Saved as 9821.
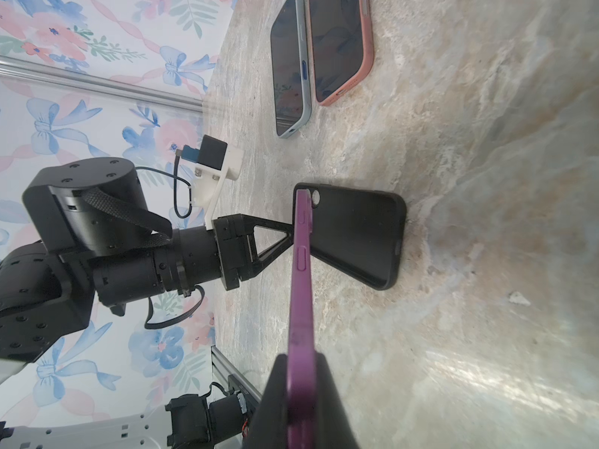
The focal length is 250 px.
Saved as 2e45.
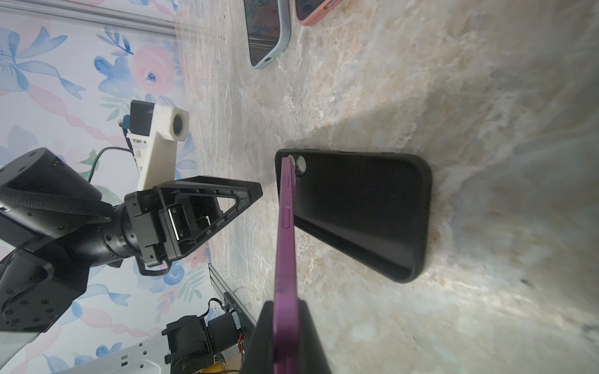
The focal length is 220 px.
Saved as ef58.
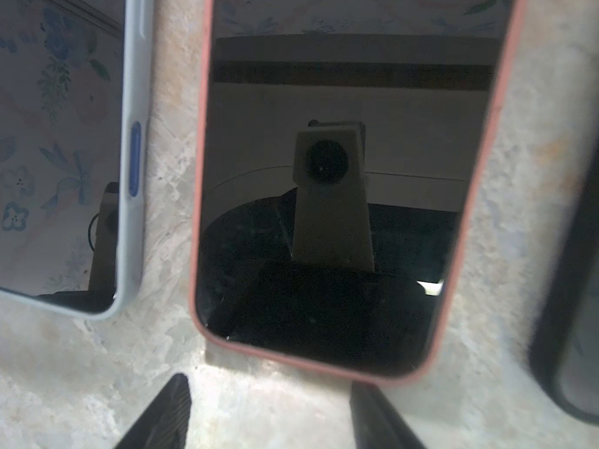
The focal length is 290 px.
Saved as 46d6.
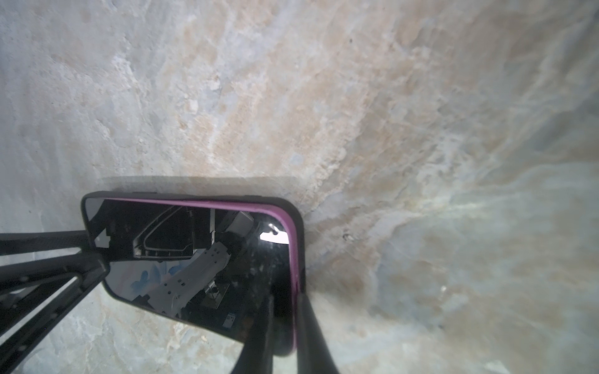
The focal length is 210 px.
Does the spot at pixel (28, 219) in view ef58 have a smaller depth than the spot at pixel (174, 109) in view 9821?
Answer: yes
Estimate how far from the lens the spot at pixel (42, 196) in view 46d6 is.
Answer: 7 inches
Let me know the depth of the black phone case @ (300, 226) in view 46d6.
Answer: 4 inches
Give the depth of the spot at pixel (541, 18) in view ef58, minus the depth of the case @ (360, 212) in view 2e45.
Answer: -3 inches
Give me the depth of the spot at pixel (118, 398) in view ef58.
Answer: 4 inches
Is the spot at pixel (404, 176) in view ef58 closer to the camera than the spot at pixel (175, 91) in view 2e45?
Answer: yes
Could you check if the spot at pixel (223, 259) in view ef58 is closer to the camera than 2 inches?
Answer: no
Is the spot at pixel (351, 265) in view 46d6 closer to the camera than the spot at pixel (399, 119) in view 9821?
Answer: yes
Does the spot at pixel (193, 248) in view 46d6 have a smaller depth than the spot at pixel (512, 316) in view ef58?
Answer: no
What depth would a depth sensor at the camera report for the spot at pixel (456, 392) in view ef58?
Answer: 4 inches
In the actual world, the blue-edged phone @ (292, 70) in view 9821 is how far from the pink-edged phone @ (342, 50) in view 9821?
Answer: 4 inches
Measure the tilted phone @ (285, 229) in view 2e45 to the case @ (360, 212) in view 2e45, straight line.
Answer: 3 inches
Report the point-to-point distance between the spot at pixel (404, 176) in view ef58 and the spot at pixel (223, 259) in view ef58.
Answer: 2 inches
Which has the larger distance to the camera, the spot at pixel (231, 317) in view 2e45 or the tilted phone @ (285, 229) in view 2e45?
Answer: the spot at pixel (231, 317) in view 2e45
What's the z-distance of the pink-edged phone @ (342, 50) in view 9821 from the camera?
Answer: 9 inches
